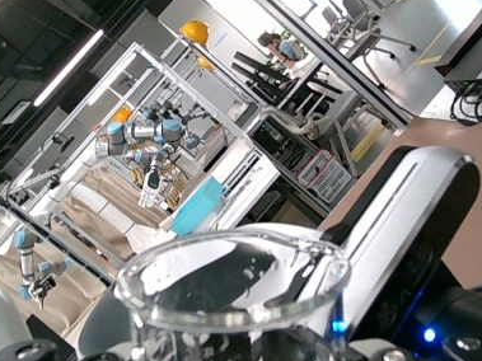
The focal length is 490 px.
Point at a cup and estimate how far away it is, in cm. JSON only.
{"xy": [239, 329], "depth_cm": 10.2}
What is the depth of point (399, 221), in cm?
21.7
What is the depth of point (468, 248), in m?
0.732
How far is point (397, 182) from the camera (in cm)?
23.8
